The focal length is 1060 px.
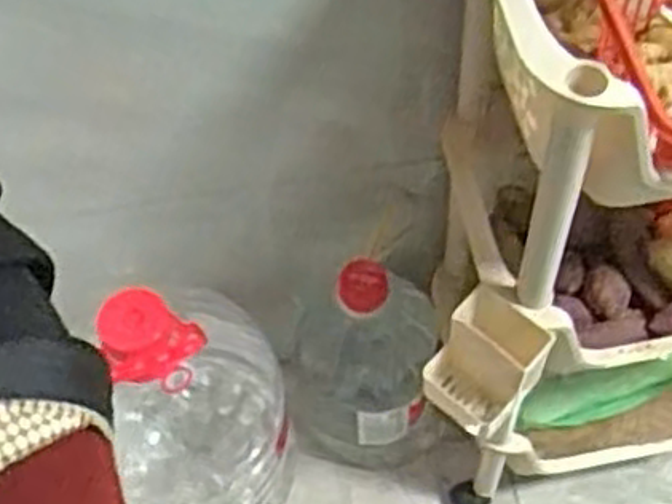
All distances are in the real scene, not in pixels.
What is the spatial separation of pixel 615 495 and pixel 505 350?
547 mm

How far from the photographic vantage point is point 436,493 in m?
1.285

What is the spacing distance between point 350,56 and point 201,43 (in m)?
0.144

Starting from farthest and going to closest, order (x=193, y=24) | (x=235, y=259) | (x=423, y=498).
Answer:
(x=423, y=498) > (x=235, y=259) > (x=193, y=24)

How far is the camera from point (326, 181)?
1.106m

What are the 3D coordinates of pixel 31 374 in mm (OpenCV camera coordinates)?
(-85, 34, 307)

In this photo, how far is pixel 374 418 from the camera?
1190 mm

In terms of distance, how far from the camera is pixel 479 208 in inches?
43.75

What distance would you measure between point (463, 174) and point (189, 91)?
0.971ft

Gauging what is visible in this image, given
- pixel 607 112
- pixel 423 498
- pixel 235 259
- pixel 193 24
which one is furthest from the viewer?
pixel 423 498

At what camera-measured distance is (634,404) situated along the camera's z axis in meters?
1.203

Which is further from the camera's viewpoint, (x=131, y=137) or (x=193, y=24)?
(x=131, y=137)

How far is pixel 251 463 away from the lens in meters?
1.235

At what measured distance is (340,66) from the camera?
97.7cm

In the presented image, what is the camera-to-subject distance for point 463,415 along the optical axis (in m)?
0.874

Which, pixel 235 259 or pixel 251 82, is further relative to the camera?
pixel 235 259

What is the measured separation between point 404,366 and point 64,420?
0.935 metres

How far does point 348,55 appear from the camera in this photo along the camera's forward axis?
0.969 meters

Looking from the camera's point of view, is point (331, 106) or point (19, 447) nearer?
point (19, 447)

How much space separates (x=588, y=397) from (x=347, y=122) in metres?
0.433

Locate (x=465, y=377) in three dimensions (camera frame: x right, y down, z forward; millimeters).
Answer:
(107, 103, 874)

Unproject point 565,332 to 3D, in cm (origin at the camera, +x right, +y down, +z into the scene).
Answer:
(19.0, 6.7, 87.0)

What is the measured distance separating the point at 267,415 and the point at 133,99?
0.457m
